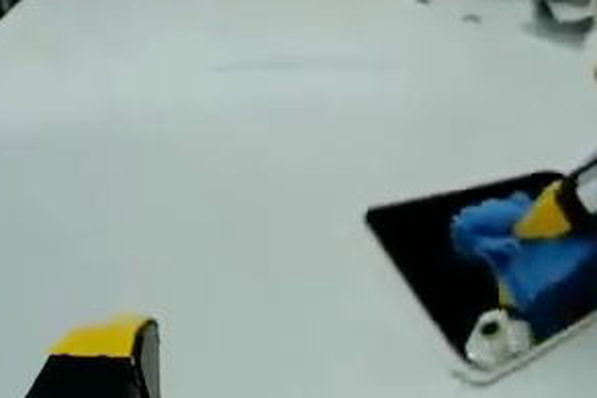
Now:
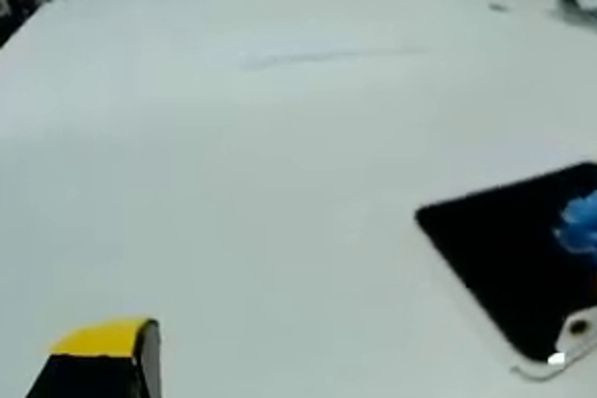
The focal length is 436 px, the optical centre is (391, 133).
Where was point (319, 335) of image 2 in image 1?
[266, 330]
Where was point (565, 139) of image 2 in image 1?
[526, 151]
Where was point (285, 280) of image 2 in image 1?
[236, 276]
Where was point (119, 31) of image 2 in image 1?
[96, 28]
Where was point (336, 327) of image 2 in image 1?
[282, 323]
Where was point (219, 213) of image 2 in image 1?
[178, 209]
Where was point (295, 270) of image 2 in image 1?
[247, 267]
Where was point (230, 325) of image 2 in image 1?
[181, 316]
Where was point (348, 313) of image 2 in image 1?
[295, 310]
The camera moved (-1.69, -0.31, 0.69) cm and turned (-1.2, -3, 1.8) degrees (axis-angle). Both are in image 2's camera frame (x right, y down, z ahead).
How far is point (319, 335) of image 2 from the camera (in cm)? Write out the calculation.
In image 1: (266, 330)
Lens distortion: too large to triangulate
Depth ~ 23.3 cm
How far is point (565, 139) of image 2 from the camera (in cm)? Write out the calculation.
In image 1: (526, 151)
Lens distortion: too large to triangulate
Depth ~ 47.1 cm
